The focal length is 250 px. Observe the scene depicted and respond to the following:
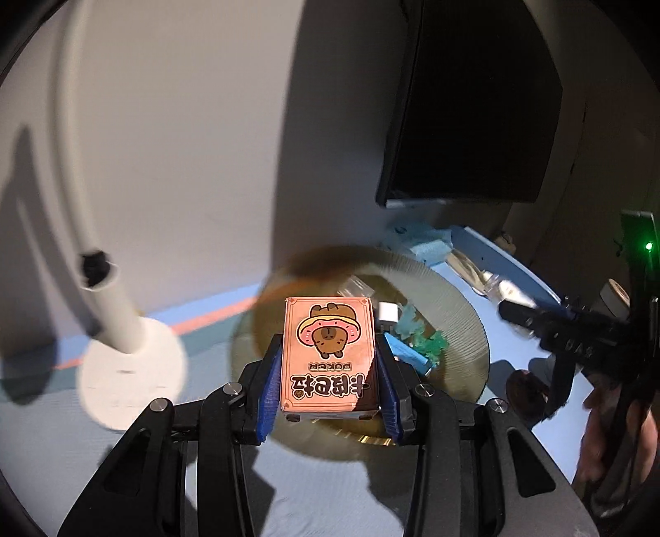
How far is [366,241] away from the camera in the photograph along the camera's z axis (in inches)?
19.06

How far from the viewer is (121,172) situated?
0.603ft

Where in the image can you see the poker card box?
[329, 351]

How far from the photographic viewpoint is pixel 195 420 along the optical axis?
6.2 centimetres

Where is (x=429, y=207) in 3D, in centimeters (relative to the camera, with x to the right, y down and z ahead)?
(23.6, -15.7, 54.1)

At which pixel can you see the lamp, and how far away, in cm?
(124,331), 20.8 cm

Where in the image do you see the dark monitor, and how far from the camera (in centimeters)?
[474,124], 28.2 centimeters

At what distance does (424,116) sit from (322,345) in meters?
0.270

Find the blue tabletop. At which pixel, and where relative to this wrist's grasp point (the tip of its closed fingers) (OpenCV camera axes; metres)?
[487, 256], offset (0.360, -0.077, 0.359)

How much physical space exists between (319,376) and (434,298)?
0.290 metres

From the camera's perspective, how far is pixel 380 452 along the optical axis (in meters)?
0.205

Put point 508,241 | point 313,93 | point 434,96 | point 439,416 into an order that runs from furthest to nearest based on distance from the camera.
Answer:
point 508,241
point 313,93
point 434,96
point 439,416

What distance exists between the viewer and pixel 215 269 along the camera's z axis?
12.92 inches

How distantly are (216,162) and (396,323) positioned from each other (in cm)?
29.7

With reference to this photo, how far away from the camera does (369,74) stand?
0.270m

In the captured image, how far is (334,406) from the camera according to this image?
9.3 centimetres

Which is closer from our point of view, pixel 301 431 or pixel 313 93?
pixel 301 431

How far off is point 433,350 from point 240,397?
0.275 meters

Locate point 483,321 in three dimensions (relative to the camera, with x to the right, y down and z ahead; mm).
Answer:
(279, 82, 387)

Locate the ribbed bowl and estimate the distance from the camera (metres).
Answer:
(454, 298), 0.317 metres

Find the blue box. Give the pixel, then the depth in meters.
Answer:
(429, 244), 0.471 meters

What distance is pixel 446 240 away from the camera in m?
0.498

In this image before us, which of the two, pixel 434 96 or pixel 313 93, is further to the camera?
pixel 313 93
